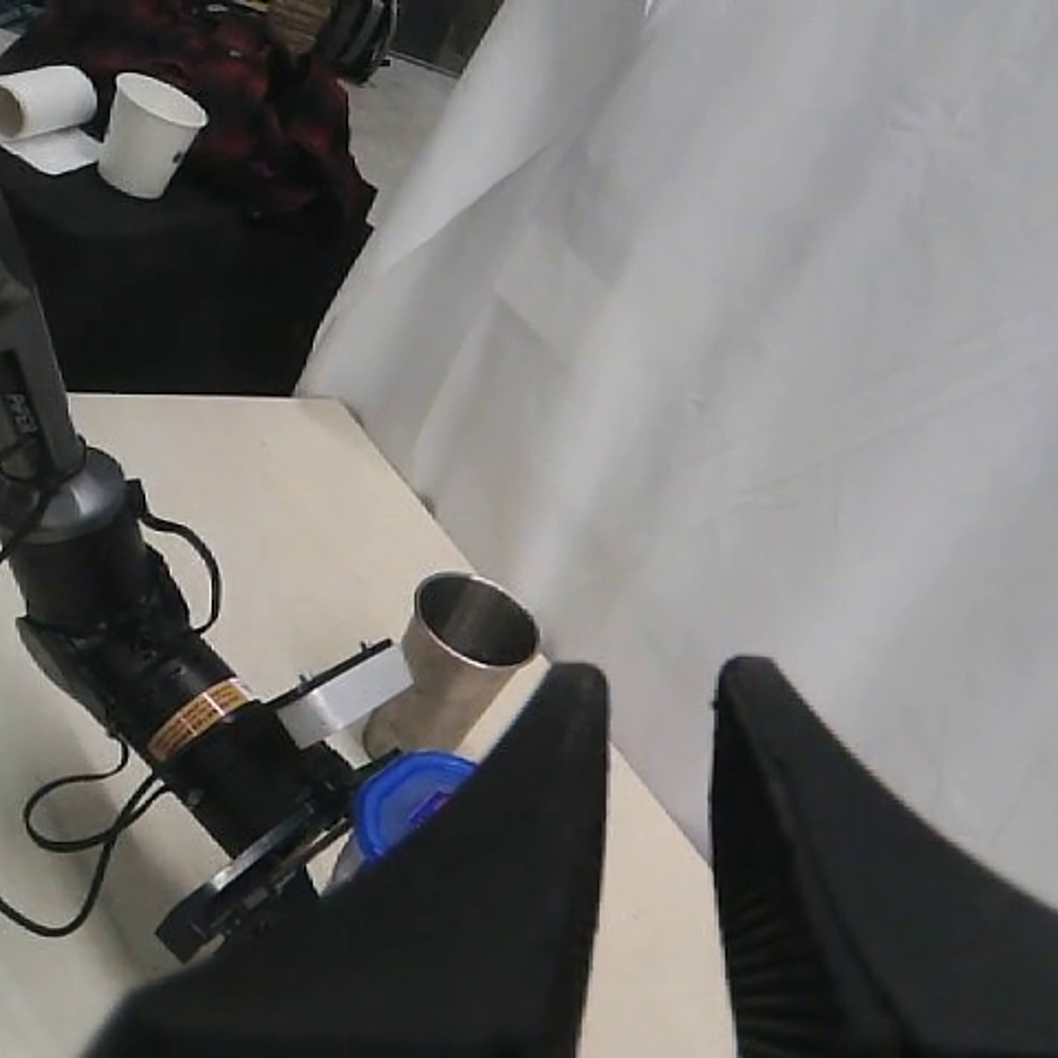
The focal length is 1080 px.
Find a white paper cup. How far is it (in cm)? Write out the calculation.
Pixel: (157, 120)
Edges: (117, 188), (168, 87)
Size in pixels = sqrt((168 - 117)^2 + (188 - 87)^2) = 113 px
Real size: about 9.9 cm
Distance from the camera = focal length * real size / size in pixels = 1080 * 9.9 / 113 = 94.6 cm
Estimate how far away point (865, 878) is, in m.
0.072
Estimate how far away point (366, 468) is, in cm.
100.9
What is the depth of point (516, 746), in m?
0.094
